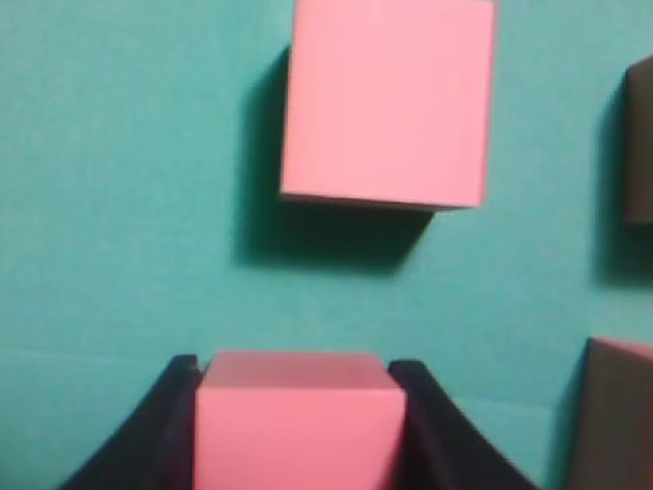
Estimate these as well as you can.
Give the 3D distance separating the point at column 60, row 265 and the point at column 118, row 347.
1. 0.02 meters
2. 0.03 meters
1.
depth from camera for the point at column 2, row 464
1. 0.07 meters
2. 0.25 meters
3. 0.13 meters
3.
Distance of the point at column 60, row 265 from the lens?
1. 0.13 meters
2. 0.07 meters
1.
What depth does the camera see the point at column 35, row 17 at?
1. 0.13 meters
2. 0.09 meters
1.
